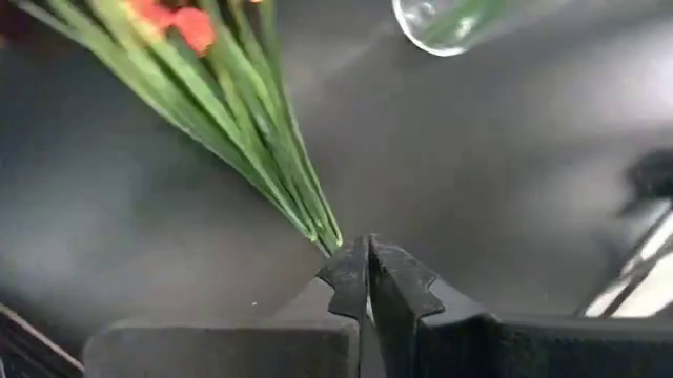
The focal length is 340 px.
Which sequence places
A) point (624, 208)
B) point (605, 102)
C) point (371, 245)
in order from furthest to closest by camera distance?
point (624, 208), point (605, 102), point (371, 245)

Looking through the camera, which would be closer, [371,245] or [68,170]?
[371,245]

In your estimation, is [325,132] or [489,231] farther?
[489,231]

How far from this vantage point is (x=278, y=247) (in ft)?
0.628

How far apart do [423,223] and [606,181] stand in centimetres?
18.5

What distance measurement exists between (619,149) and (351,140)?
0.248 m

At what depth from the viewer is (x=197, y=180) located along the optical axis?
17.0 cm

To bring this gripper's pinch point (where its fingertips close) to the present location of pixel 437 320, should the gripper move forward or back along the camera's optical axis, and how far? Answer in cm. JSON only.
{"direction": "back", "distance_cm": 5.3}

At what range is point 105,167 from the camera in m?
0.155

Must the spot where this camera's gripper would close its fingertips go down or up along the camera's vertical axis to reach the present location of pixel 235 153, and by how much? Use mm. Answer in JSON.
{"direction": "up", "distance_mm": 38}

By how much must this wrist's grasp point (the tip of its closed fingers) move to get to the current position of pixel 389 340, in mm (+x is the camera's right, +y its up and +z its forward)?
(2, -15, -31)

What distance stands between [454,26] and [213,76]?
0.147 m

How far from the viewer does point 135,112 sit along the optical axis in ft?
0.508

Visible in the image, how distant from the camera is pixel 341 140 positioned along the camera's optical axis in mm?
194

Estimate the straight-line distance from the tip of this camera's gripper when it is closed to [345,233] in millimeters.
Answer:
96

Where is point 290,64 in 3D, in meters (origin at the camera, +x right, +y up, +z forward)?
(-0.025, 0.066, 0.176)

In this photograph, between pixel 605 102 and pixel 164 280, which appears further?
pixel 605 102

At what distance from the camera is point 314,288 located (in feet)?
0.228

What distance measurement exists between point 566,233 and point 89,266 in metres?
0.329

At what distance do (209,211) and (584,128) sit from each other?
0.281m

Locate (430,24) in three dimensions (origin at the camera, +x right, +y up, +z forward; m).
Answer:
(0.054, 0.099, 0.201)

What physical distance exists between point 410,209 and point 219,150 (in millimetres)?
122

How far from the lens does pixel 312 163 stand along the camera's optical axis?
0.622 feet

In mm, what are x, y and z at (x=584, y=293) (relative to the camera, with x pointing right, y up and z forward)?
(222, -92, 305)

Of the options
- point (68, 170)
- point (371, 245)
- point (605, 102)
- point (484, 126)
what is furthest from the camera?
point (605, 102)

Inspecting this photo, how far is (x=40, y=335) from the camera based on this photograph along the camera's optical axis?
148 millimetres

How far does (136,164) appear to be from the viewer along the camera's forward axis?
159 mm
